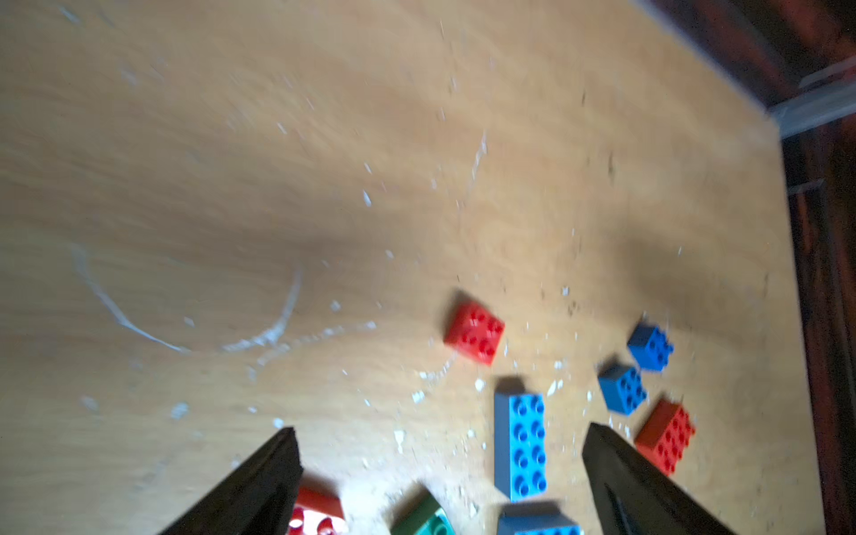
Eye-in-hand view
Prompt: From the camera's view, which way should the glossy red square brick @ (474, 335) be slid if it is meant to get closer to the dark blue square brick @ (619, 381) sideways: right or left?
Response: right

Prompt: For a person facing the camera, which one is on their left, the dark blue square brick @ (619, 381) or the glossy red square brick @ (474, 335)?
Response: the dark blue square brick

